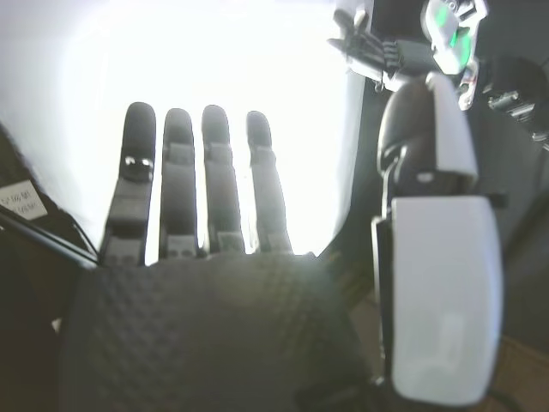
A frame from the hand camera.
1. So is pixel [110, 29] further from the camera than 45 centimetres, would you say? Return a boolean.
False
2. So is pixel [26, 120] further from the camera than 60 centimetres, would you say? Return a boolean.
False
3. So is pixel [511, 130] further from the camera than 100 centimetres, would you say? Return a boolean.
False
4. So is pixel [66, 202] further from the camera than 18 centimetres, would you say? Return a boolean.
True
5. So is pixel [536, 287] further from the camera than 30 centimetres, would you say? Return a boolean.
True
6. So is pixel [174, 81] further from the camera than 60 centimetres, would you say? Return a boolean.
False
